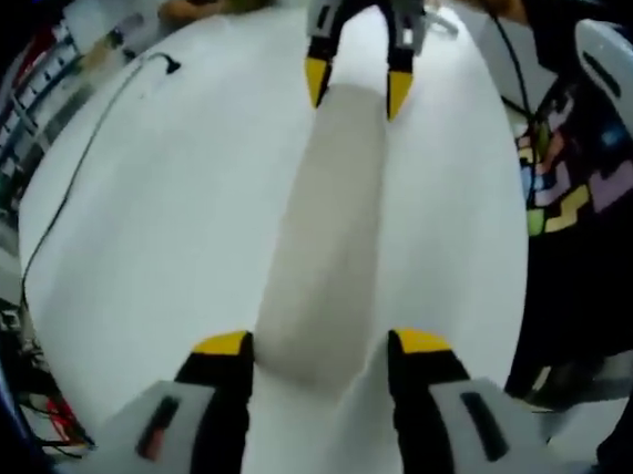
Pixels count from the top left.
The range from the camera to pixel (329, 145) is 168 millimeters.
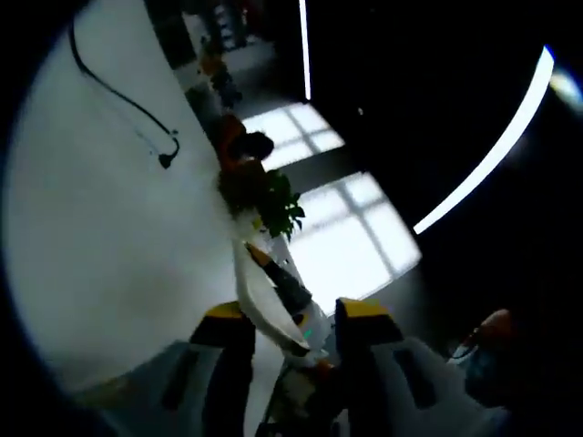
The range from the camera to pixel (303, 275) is 2420 millimeters.
